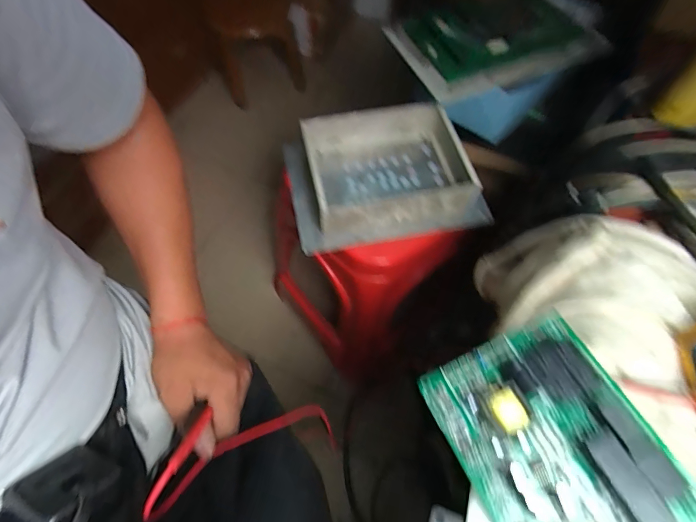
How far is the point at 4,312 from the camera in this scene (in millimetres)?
214

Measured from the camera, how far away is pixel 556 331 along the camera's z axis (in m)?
0.279

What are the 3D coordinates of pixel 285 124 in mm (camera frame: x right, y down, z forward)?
(-225, -488, 1379)

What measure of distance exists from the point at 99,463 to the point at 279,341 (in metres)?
0.753

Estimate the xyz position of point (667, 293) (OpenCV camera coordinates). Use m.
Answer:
(0.259, 0.027, 0.315)

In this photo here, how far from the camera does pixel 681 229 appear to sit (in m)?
0.338

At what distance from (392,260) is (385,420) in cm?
45.6

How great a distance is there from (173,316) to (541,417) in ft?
1.051

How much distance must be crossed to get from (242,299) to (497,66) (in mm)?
825

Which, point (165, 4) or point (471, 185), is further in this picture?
point (165, 4)

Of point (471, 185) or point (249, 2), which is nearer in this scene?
point (471, 185)

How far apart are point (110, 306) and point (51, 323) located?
4.09 inches

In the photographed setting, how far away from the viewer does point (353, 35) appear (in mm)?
1225

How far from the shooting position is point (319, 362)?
964 millimetres

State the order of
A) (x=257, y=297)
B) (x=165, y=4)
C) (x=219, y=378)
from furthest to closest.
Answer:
1. (x=165, y=4)
2. (x=257, y=297)
3. (x=219, y=378)

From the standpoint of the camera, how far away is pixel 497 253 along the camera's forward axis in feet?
1.598

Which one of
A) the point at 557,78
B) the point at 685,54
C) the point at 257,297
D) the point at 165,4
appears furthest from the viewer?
the point at 165,4

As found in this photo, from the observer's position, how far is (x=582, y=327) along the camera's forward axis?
32.5cm

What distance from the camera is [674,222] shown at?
1.127 ft

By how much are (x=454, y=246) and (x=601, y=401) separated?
40.0cm

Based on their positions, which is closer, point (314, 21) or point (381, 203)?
point (381, 203)

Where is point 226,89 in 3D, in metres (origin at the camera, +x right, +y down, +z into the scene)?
(-0.422, -0.592, 1.332)

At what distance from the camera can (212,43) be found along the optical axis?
48.43 inches
